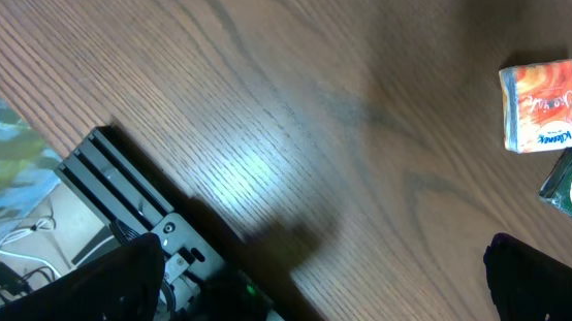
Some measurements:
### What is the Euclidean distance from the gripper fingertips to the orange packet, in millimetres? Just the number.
261

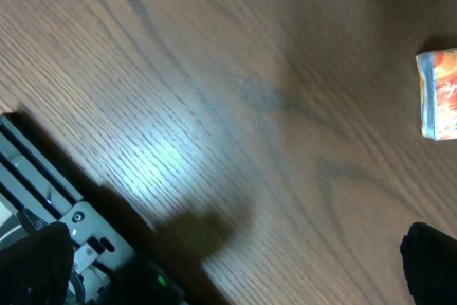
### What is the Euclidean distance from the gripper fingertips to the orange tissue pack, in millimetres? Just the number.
261

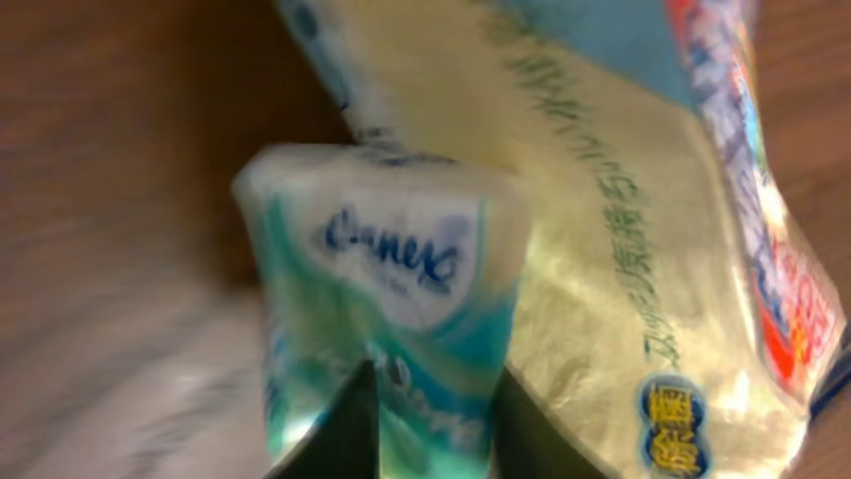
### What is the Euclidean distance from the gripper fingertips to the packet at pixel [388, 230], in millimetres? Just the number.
38

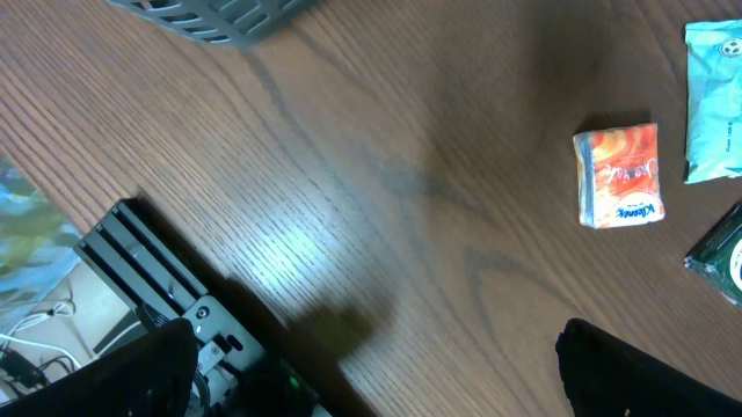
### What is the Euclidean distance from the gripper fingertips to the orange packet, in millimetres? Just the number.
261

